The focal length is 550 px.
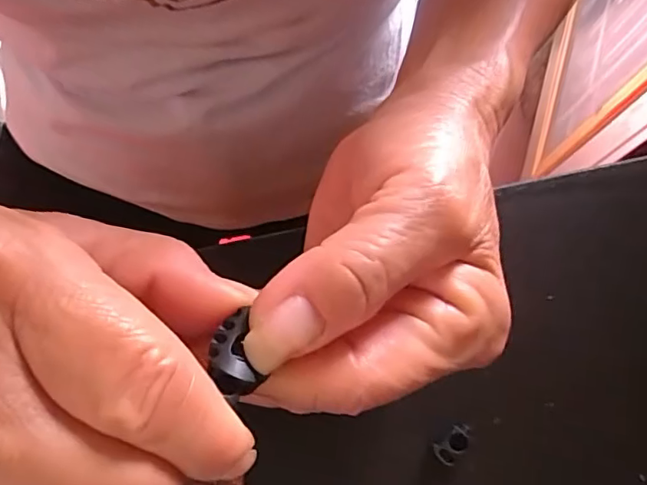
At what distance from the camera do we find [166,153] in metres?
0.31

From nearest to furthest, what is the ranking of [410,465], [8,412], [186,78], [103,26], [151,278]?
[8,412] → [151,278] → [410,465] → [103,26] → [186,78]

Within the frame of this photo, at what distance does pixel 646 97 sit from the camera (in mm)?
614

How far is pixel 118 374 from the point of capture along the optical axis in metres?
0.10

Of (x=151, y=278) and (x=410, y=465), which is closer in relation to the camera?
(x=151, y=278)

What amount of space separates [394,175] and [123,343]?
83 millimetres

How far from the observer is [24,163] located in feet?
1.33

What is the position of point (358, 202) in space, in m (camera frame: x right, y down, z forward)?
(0.009, -0.011, 0.155)

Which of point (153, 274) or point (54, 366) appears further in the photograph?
point (153, 274)

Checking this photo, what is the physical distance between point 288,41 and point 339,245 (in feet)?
0.62

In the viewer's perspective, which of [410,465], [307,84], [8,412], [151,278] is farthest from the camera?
[307,84]

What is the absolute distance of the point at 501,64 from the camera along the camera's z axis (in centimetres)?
20.4

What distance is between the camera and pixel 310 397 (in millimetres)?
143

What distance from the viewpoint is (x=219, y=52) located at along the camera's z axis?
0.28 meters

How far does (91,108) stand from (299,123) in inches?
4.80

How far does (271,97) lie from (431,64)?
12.2 cm

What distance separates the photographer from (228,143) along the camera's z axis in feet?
1.03

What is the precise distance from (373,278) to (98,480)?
74 millimetres

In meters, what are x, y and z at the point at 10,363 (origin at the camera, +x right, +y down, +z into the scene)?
(-0.059, 0.023, 0.095)

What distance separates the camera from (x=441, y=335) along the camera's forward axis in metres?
0.15

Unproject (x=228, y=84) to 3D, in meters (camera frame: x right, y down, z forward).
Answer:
(-0.053, -0.086, 0.296)

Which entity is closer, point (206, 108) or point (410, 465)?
point (410, 465)

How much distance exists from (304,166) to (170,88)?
10.0cm
